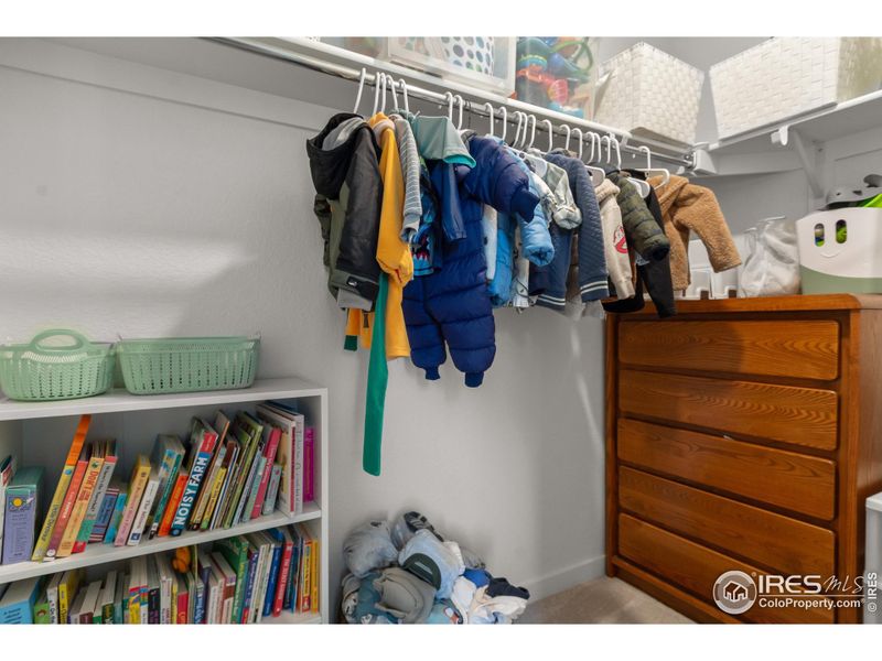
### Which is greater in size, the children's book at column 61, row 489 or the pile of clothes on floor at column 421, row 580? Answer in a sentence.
It'd be the pile of clothes on floor.

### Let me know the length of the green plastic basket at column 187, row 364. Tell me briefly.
0.30 m.

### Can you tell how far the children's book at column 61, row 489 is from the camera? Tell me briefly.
Close to 1.14 m.

